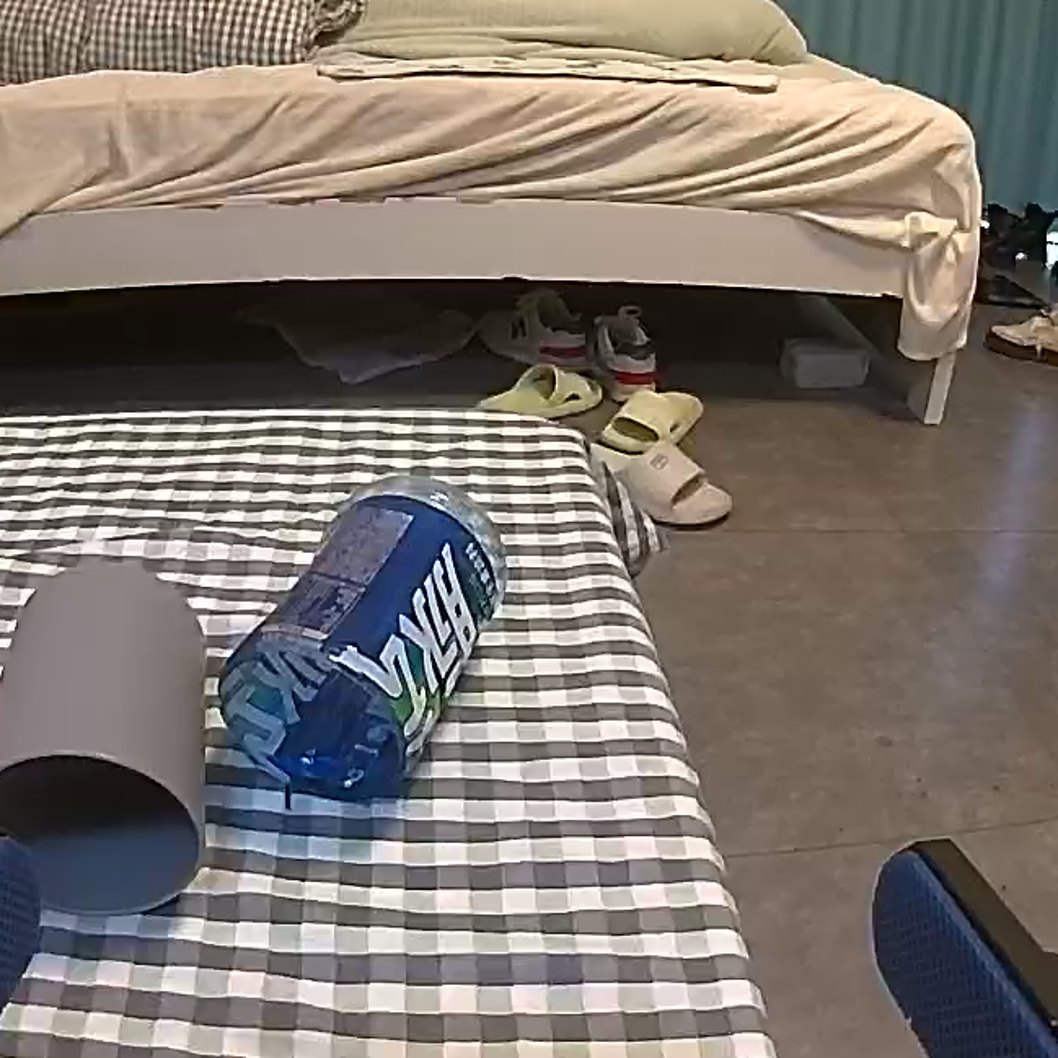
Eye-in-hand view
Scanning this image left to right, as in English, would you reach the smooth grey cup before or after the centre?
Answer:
before
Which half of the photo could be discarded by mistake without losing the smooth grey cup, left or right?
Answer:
right
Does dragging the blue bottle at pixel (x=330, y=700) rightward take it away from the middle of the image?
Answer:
no
